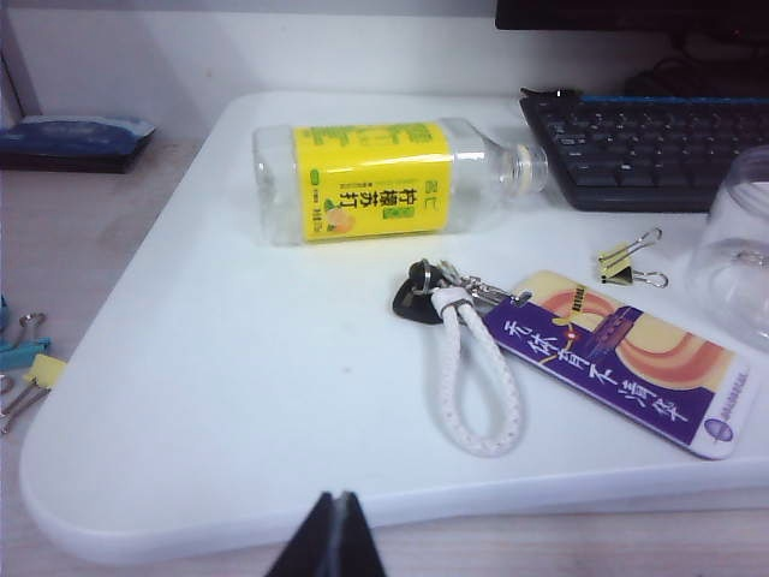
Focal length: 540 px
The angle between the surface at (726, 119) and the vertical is 84 deg.
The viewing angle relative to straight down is 54 deg.
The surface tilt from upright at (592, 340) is 89 deg.
